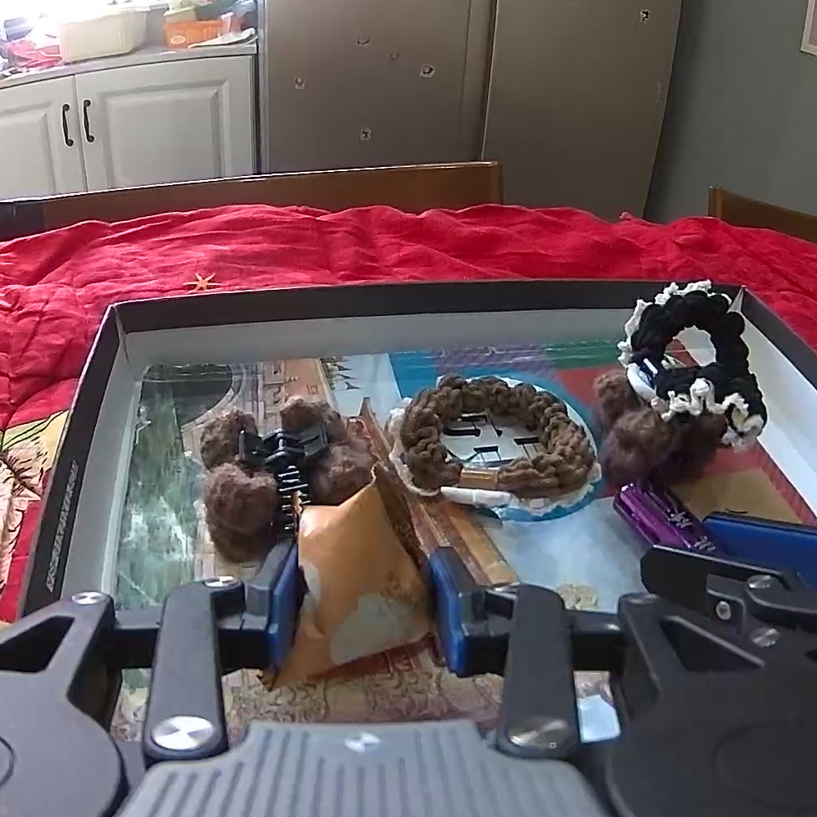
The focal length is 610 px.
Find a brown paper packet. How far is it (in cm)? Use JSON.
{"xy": [359, 553], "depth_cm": 13.0}
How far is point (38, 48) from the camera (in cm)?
128.7
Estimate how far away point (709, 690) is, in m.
0.06
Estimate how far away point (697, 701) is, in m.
0.06
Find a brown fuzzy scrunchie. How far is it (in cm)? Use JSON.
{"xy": [559, 468], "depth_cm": 19.0}
